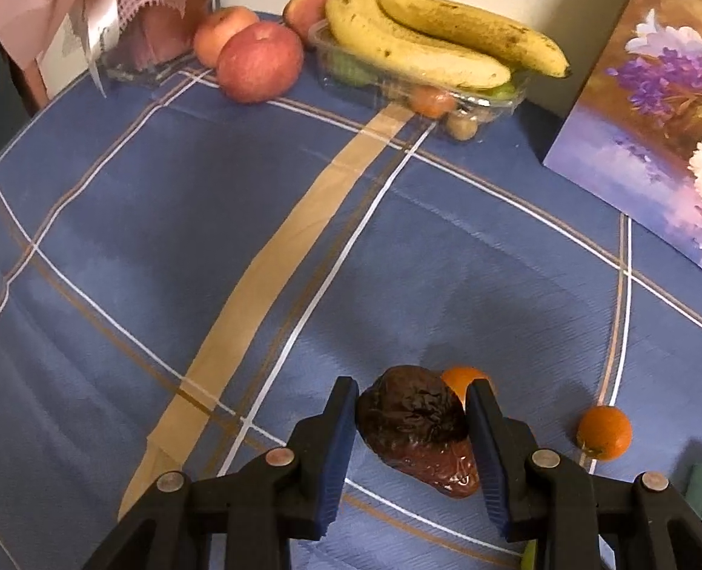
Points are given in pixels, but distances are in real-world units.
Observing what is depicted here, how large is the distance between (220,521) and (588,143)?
335 mm

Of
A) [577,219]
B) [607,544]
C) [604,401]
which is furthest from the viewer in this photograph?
[577,219]

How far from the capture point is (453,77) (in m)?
0.244

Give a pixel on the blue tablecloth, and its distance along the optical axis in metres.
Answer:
(160, 227), 0.233 metres

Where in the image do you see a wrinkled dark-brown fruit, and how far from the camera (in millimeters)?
(414, 423), 99 millimeters

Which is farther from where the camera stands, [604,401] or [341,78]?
[341,78]

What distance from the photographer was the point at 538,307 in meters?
0.220

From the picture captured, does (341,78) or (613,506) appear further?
(341,78)

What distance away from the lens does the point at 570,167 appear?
0.885ft

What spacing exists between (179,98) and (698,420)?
535 millimetres

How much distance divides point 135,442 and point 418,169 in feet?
0.862

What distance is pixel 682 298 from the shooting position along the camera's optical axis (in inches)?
9.07

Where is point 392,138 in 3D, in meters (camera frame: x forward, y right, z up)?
(0.280, 0.031, 0.117)

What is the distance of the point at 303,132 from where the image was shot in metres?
0.277

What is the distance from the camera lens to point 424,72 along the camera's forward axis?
0.246 m

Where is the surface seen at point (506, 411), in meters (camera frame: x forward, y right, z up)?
(0.191, 0.088, -0.074)

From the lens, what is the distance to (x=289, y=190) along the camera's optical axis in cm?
24.9

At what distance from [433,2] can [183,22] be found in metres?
0.241

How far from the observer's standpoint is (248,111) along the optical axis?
0.289m
